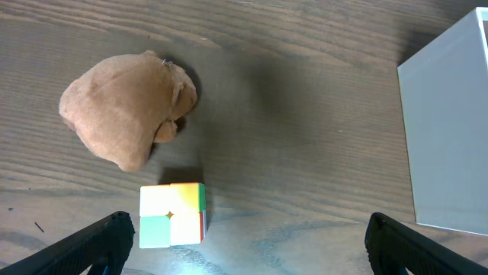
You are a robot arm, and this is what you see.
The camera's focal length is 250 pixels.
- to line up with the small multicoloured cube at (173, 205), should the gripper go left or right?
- Left
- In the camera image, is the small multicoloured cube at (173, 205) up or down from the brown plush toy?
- Down
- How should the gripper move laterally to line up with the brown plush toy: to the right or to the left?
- Left
